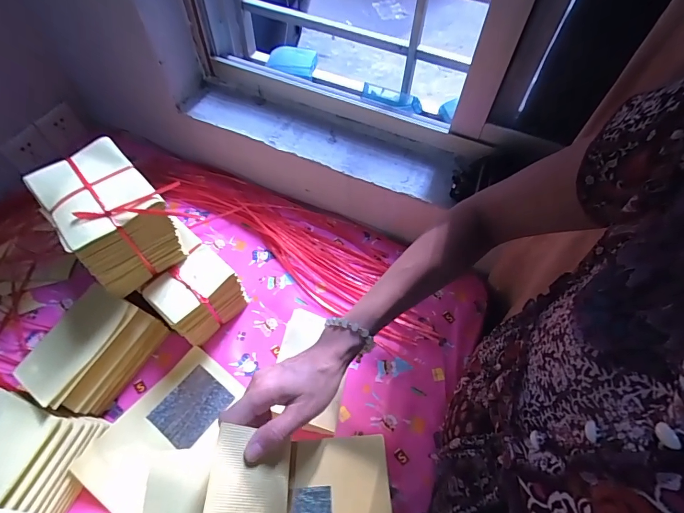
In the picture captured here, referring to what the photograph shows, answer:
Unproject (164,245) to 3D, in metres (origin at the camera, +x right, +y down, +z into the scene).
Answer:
(-0.256, -0.016, 0.554)

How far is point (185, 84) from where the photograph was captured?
0.792 meters

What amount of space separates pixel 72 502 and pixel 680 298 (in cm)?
72.1

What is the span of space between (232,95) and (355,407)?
0.659 meters

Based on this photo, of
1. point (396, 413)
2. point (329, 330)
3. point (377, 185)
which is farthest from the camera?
point (377, 185)

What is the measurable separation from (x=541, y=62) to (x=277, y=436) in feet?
1.972

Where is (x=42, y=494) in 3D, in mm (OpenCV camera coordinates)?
(-376, 299, 483)

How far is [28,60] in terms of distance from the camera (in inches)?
30.27

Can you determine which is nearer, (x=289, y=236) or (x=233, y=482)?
(x=233, y=482)

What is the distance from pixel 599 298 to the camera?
0.251 metres

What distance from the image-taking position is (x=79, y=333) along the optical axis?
1.771ft

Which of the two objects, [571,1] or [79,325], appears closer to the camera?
[571,1]

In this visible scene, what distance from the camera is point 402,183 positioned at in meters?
0.691

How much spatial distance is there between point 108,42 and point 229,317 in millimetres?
566

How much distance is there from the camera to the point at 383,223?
75.8 centimetres

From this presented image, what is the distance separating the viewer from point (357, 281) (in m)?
0.729

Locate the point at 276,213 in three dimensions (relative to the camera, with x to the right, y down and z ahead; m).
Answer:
(-0.135, -0.089, 0.794)

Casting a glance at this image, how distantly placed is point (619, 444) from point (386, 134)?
61.7 cm

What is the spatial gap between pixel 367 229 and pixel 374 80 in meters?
2.250

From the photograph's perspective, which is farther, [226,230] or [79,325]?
[226,230]

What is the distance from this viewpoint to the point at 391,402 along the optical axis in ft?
2.033

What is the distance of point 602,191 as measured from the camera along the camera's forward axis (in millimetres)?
291

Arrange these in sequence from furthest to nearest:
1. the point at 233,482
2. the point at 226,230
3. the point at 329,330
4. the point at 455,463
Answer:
the point at 226,230 → the point at 455,463 → the point at 329,330 → the point at 233,482
